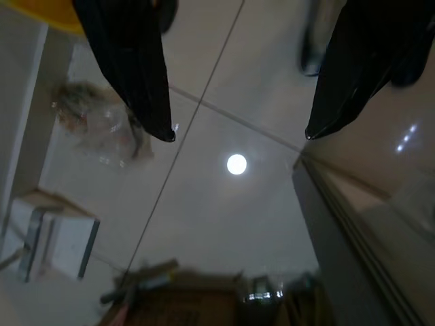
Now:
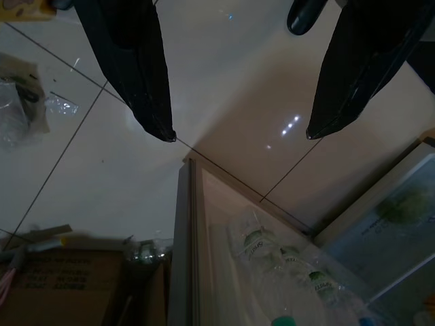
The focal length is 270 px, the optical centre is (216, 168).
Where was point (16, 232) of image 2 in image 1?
[128, 270]
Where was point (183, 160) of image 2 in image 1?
[294, 167]
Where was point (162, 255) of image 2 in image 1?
[282, 294]
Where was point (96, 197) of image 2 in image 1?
[202, 225]
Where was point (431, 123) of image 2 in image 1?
out of view
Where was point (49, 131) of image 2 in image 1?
[153, 155]
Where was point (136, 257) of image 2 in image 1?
[251, 297]
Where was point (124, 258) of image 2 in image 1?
[237, 299]
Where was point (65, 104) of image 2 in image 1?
hidden
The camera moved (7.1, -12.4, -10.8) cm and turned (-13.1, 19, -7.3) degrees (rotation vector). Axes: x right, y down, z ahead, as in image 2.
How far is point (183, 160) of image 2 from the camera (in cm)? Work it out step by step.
Match in image 1: (294, 167)
Lens distortion: small
With the camera's turn undone = (294, 167) rotated by (13.1, -19, 7.3) degrees = (206, 109)
Disparity in y = 109 − 160 = -51 px
Pixels from centre = 109 − 168 = -59 px
Depth = (focal length × move down − pixels from centre × move ahead) ÷ disparity = (270 × (-12.4) − (-59) × (-10.8)) ÷ (-51) = (-3348 − 637.2) ÷ (-51) = -3985.2 ÷ (-51) = 78.1 cm
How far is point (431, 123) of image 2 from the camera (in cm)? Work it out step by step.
Match in image 1: out of view, so can't triangulate
Estimated depth ≈ 87.7 cm
